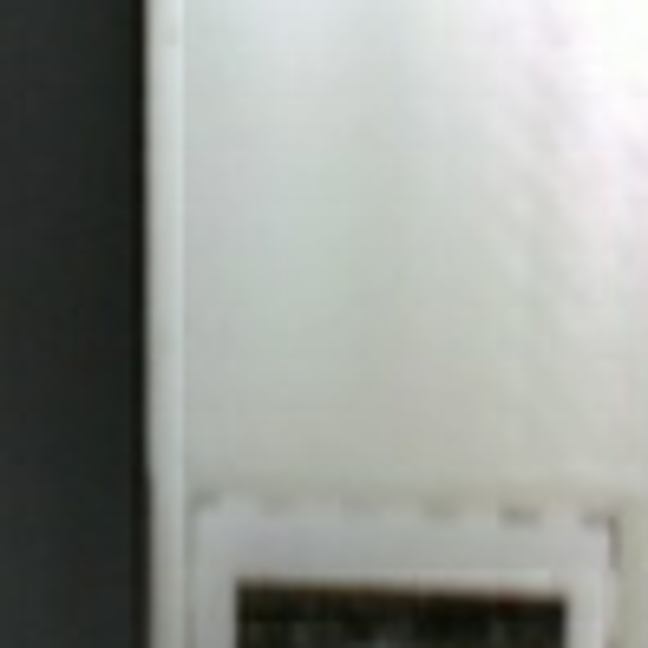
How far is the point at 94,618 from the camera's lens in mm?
121

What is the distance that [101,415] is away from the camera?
118 mm

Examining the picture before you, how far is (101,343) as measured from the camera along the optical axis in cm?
11.8

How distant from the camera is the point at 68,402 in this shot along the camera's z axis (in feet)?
0.389

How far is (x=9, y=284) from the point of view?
0.117 metres

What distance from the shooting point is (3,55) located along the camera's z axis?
11.5cm

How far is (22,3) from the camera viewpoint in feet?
0.374

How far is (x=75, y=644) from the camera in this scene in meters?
0.121

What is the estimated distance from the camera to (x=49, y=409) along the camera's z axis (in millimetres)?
119
